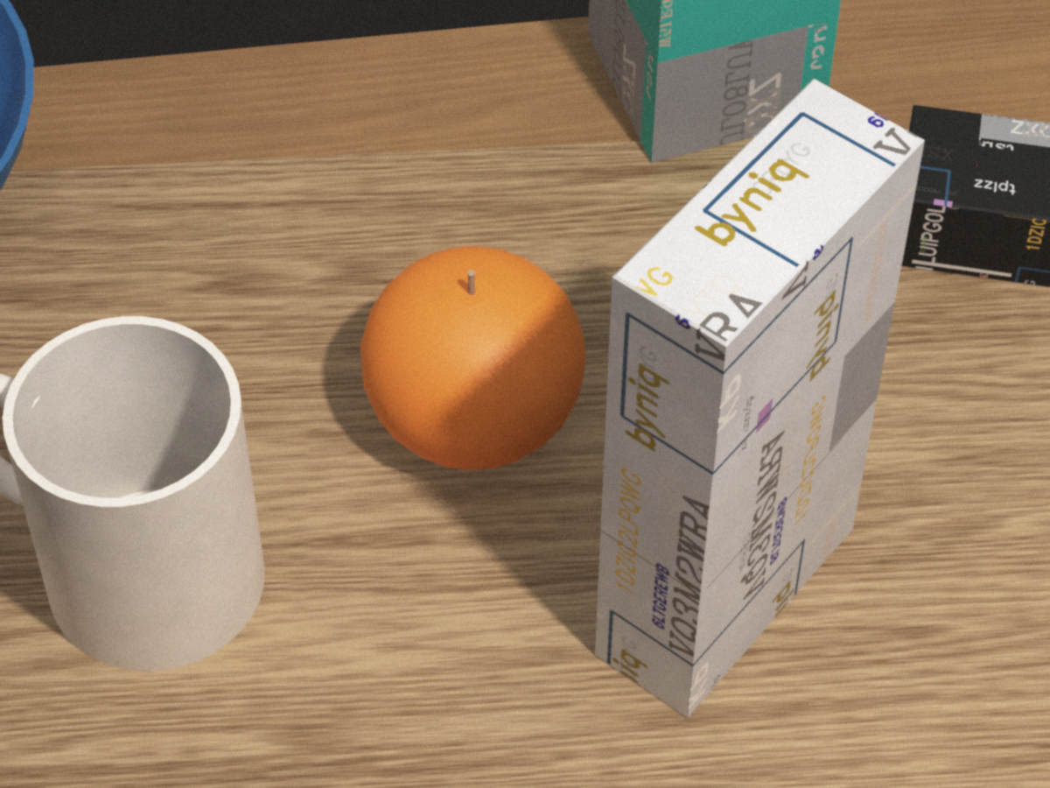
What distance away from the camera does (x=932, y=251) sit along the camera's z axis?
3.112ft

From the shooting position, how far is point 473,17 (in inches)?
87.77

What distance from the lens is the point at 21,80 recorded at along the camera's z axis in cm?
94.5

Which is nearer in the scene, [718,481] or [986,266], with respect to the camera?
[718,481]

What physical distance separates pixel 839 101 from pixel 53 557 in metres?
0.284

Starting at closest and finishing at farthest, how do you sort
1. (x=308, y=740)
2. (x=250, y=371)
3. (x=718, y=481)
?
1. (x=718, y=481)
2. (x=308, y=740)
3. (x=250, y=371)

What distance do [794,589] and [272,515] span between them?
180 millimetres

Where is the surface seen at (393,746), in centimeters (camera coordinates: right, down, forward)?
(-4.3, 11.4, 83.7)

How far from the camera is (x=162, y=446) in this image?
87.3 cm

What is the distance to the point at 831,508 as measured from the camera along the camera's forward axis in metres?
0.852

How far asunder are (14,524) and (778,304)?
31.4cm

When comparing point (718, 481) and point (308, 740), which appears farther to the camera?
point (308, 740)

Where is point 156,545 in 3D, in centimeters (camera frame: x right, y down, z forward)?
(-11.3, 4.6, 79.7)

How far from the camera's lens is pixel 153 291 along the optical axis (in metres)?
0.951

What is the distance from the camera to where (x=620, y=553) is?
2.625ft

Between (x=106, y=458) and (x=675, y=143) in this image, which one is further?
(x=675, y=143)

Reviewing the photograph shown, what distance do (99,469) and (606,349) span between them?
188 mm

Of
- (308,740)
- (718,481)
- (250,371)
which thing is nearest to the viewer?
(718,481)

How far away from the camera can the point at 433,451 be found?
87.0 cm

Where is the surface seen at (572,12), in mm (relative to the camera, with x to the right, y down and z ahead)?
(41, -328, 2233)

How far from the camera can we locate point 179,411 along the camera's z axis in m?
0.854

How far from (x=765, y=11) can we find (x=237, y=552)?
284 millimetres

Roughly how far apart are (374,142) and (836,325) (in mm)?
296
